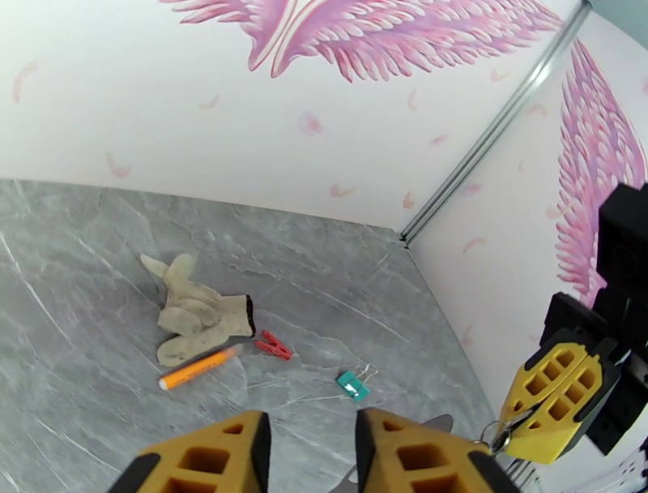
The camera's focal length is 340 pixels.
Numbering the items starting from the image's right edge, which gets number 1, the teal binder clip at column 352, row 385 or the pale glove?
the teal binder clip
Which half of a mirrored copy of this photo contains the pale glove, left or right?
right
